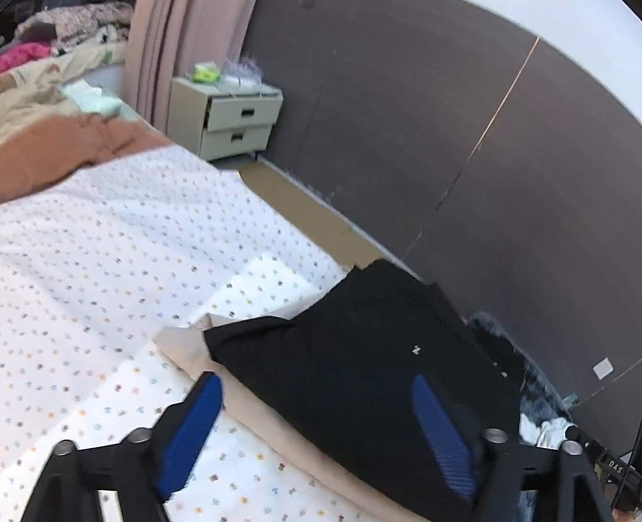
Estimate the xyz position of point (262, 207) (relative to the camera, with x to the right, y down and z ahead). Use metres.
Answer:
(-0.104, -0.098, 0.514)

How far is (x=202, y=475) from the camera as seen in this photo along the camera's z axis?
20.8 cm

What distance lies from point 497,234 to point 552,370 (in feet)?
2.261

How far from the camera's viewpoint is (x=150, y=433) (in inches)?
2.46

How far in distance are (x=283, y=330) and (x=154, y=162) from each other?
0.488 m

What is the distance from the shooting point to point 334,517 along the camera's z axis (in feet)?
0.700

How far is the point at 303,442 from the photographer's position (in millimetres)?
231

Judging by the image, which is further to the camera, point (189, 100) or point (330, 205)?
point (330, 205)

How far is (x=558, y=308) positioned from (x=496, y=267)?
0.328 metres

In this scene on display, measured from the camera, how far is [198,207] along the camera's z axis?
1.528 ft

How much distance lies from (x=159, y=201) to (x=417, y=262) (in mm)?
1054

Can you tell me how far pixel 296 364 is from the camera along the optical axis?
0.859 ft

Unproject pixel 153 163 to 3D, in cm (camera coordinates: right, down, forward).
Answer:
(-35.0, -21.7, 52.5)

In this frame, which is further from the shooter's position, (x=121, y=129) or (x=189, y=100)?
(x=189, y=100)

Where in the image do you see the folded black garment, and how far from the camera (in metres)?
[361, 360], 0.295 metres

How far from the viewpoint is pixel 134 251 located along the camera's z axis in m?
0.361

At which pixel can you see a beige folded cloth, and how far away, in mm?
[275,422], 236 mm

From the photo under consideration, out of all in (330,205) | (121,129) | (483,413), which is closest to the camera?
(483,413)

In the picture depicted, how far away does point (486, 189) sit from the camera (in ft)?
3.081
